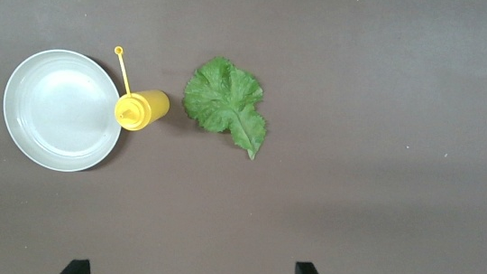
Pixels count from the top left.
### In the camera's view, which direction should the gripper travel to get farther from the yellow squeeze bottle located at x=137, y=109, left or right?
Right

### If the gripper closed right now aiming at the yellow squeeze bottle located at x=137, y=109, on which side of the gripper, from the camera's view, would the yellow squeeze bottle located at x=137, y=109 be left behind, left or right?
Left

